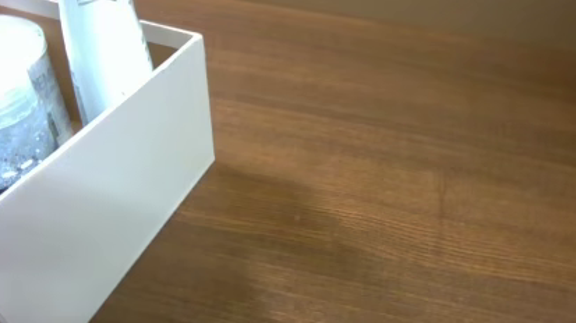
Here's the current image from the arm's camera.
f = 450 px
Measure the straight-line distance from the spot at (x=452, y=249) to the spot at (x=384, y=63). Give it in cm.

~26 cm.

If you stretched a string from the spot at (x=106, y=247) straight to the spot at (x=519, y=252), how long would it be? Give it in cm.

~27 cm.

Depth estimate for the spot at (x=106, y=247), please. Give it in cm.

~25 cm.

what is distance of the spot at (x=384, y=63) to the camera
Give it in cm.

~50 cm.

